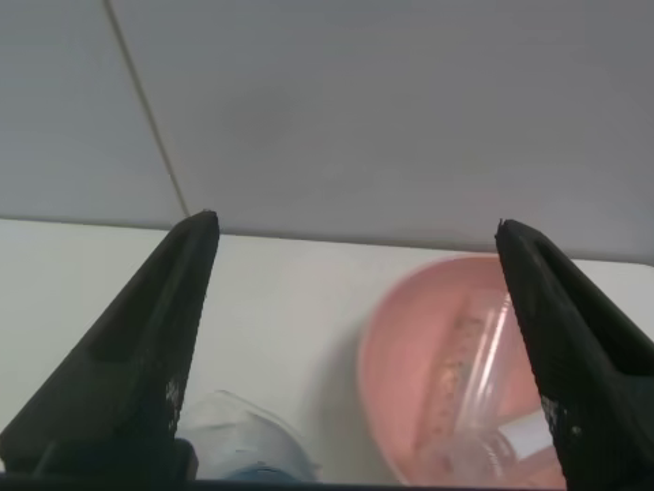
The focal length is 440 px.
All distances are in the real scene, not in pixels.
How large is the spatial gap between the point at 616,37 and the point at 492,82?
5.9cm

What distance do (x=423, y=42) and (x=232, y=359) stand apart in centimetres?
22.6

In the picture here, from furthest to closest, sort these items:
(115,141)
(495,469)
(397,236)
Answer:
(397,236), (115,141), (495,469)

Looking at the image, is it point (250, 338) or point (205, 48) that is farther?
point (250, 338)

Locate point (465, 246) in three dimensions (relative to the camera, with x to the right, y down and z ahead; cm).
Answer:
(11.0, 0.1, 35.5)

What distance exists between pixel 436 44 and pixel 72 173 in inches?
10.85

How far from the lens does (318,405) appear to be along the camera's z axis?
279mm

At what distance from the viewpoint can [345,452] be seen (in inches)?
10.30

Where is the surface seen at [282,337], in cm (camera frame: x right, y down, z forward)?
(-3.1, 6.5, 31.0)

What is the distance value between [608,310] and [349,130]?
0.698 feet

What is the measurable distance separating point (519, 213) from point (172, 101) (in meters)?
0.25

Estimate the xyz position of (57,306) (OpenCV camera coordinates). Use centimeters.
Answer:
(-20.2, 4.6, 32.6)

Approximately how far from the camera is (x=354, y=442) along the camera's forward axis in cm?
26.5

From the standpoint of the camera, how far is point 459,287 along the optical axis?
0.27m

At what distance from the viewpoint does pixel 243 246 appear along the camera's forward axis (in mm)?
360

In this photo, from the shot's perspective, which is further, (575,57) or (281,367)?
(281,367)

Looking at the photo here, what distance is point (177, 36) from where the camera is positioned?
23.9 cm

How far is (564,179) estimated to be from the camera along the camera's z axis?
0.955 ft

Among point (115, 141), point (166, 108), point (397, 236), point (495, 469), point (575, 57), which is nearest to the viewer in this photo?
point (575, 57)

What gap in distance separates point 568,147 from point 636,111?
0.124 feet

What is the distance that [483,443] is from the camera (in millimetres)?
259

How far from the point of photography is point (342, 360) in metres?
0.30
